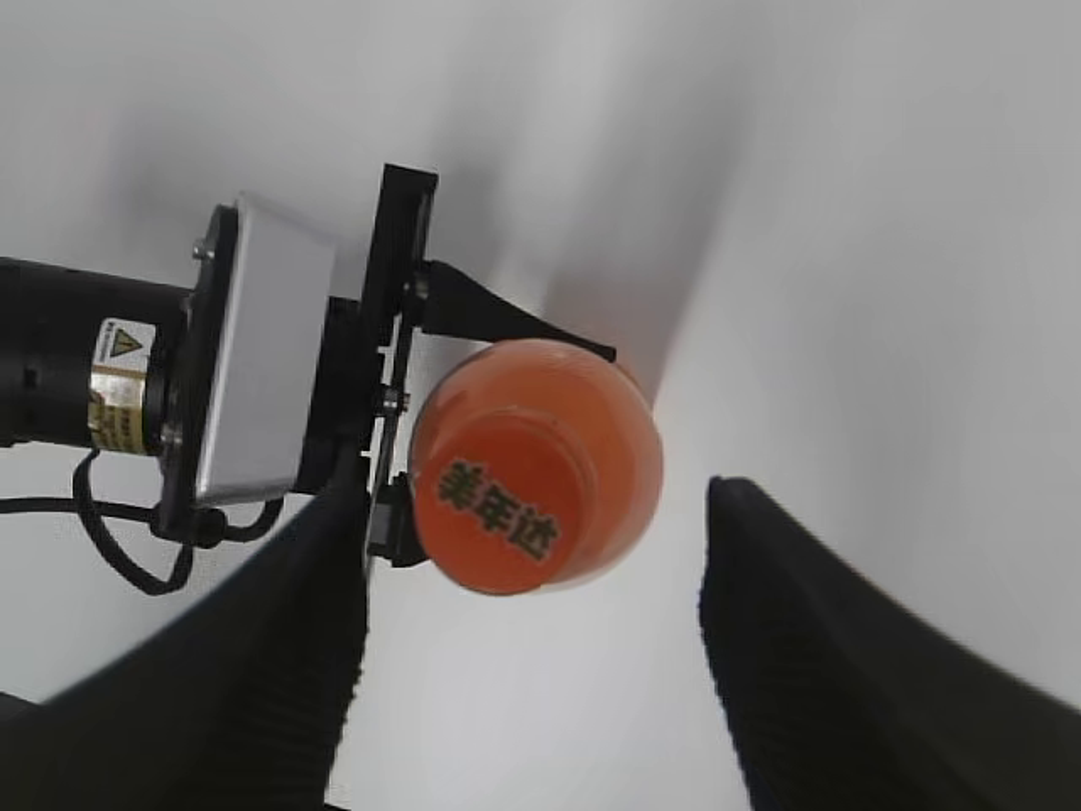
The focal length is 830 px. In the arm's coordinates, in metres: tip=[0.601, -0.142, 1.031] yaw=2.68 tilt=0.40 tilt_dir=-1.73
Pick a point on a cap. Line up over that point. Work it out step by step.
Cap: at (494, 494)
Going straight down, the gripper lands at: (546, 524)
Gap right in the image ≈ -0.009 m
Gap up in the image ≈ 0.004 m
Image right, in the arm's axes = (cos(yaw), sin(yaw)) = (cos(2.68), sin(2.68)) = (-0.895, 0.445)
Image up, in the arm's axes = (-sin(yaw), cos(yaw)) = (-0.445, -0.895)
Move = gap right × image right + gap up × image up = -0.009 × (-0.895, 0.445) + 0.004 × (-0.445, -0.895) = (0.006, -0.008) m
Target = tip + move = (0.601, -0.142) + (0.006, -0.008) = (0.607, -0.150) m
Length of the move = √(0.006² + (-0.008)²) = 0.010 m
Lined up before moving (within 0.02 m)? 0.010 < 0.02, so yes
